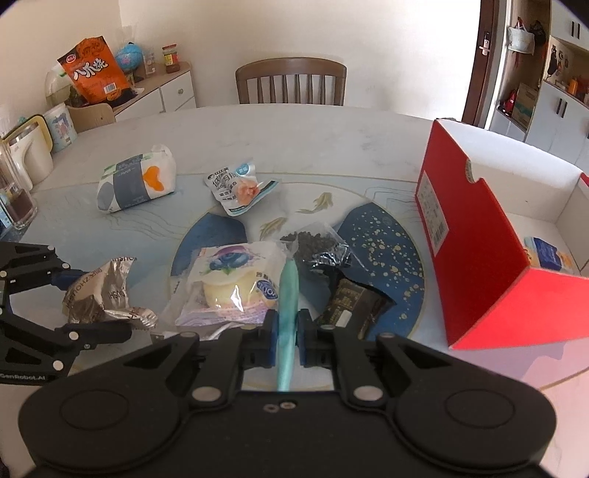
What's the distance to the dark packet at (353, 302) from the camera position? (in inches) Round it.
around 7in
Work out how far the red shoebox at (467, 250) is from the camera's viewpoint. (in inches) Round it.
around 7in
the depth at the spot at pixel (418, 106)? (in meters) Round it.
around 1.03m
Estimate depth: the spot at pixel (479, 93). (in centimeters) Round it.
around 207cm
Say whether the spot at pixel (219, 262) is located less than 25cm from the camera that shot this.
yes
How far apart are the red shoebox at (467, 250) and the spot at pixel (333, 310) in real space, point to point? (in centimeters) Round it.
around 11cm
